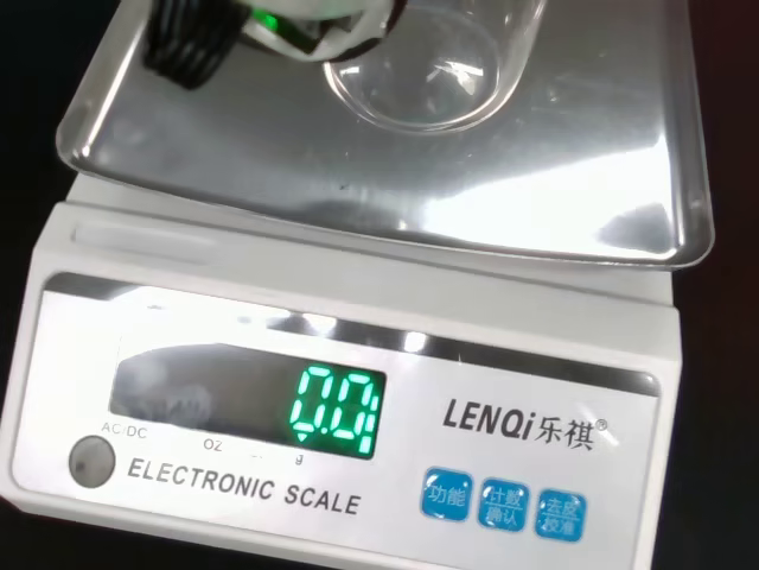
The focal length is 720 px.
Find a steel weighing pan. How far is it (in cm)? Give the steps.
Pixel: (594, 156)
Edges: (57, 134), (702, 134)
Size in pixels = 702 − 57 = 645 px
Real size ≈ 19.5 cm
Distance from the camera = focal length × real size ÷ size in pixels = 720 × 19.5 ÷ 645 = 21.8 cm
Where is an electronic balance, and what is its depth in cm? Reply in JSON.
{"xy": [368, 392], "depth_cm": 20.8}
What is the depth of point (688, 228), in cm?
21.0
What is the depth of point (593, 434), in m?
0.21
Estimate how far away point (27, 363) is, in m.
0.21
